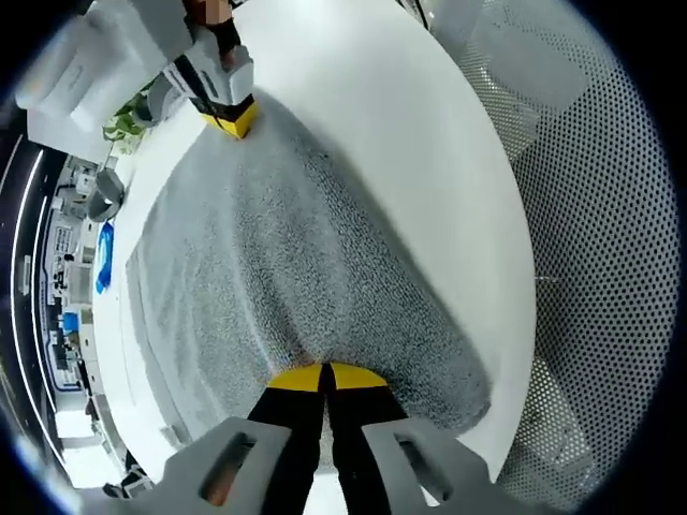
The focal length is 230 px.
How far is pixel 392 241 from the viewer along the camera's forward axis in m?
0.12

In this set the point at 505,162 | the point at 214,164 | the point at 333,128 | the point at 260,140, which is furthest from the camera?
the point at 214,164

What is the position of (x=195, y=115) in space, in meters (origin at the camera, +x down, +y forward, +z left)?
(-0.226, 0.249, 0.215)

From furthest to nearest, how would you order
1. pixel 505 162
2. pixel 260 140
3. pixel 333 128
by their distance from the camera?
pixel 260 140, pixel 333 128, pixel 505 162

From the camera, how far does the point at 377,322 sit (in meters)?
0.11

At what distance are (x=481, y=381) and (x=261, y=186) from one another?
18.3 centimetres

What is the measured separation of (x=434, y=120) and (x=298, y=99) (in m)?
0.12

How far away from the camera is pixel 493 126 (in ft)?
0.33

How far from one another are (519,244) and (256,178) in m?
0.17

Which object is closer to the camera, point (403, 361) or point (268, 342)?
point (403, 361)

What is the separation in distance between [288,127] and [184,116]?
0.30 m

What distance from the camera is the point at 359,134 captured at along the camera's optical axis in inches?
5.31

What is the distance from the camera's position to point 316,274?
0.408 feet

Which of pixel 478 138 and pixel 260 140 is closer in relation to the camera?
pixel 478 138

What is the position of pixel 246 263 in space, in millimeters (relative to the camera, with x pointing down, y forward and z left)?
(2, 143, 58)

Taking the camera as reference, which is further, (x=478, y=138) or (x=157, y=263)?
(x=157, y=263)

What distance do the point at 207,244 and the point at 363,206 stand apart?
0.13m

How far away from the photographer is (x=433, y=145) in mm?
116

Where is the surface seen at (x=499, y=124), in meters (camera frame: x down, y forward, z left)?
(-0.090, 0.100, -0.109)

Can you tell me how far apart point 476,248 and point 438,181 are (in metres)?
0.04

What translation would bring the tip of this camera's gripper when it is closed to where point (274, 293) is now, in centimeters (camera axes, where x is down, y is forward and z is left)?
(-3.1, 0.6, 3.3)

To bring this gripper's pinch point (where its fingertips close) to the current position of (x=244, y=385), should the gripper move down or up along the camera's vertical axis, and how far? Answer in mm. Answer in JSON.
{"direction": "down", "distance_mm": 35}

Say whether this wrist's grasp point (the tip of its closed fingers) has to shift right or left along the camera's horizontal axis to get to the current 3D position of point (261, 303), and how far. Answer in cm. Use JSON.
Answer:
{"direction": "left", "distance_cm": 4.2}

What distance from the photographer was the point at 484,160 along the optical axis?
0.10 m

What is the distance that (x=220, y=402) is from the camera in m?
0.14

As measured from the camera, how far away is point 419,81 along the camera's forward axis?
124 millimetres

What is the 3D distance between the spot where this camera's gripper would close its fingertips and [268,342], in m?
0.04
